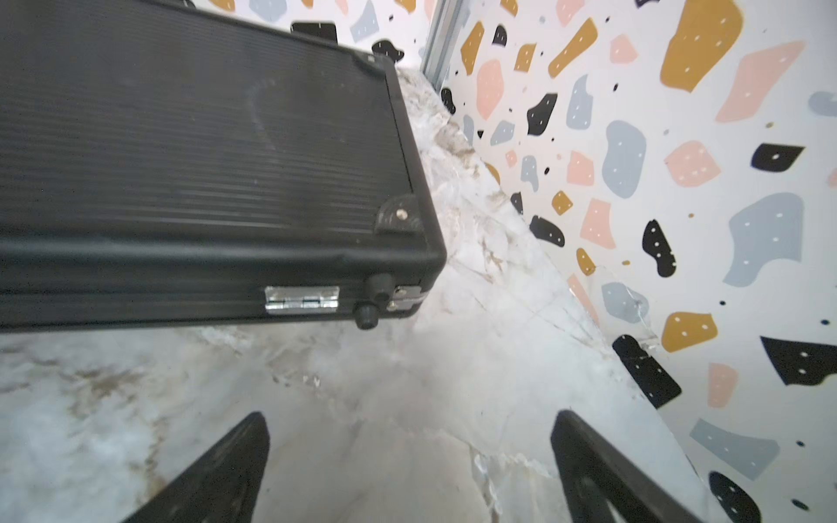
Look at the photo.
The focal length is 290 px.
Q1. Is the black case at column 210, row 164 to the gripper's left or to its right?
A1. left

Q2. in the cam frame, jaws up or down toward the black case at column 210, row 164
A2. up

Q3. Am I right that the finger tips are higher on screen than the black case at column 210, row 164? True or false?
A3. false

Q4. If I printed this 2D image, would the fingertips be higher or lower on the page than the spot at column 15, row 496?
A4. higher

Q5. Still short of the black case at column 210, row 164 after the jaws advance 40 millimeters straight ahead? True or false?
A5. true

